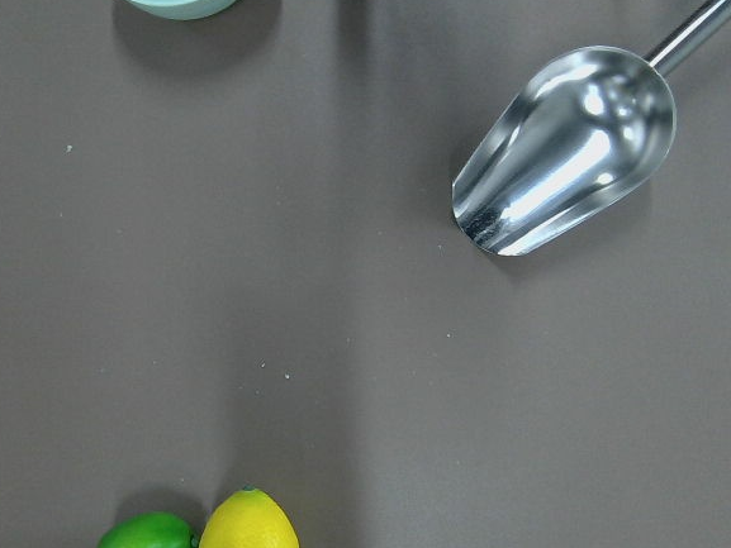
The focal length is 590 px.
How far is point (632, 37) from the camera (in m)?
0.41
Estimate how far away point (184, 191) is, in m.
0.45
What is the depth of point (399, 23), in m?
0.44
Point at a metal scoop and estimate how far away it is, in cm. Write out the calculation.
Position in the image: (585, 132)
Opposite edges: (564, 55), (641, 183)
Apparent span = √((641 - 564)² + (183 - 55)²) = 149 px
Actual span ≈ 9.7 cm
Depth = focal length × actual span / apparent span = 590 × 9.7 / 149 = 38.4 cm
